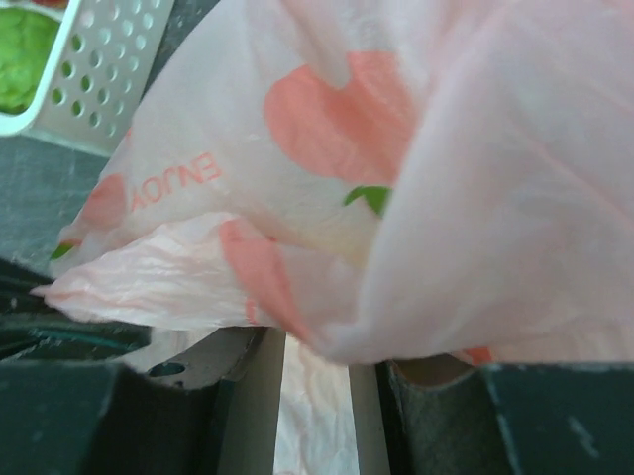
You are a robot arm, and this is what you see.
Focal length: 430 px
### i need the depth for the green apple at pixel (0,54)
About 22.8 centimetres

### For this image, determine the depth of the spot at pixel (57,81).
About 21.5 centimetres

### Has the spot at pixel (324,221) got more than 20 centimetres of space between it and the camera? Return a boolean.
False

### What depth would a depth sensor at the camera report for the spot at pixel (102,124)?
About 25.8 centimetres

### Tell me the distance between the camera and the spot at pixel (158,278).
About 11.8 centimetres

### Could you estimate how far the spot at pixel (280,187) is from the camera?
About 13.5 centimetres

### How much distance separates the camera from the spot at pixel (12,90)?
About 23.1 centimetres

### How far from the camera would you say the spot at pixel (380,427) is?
About 6.8 centimetres

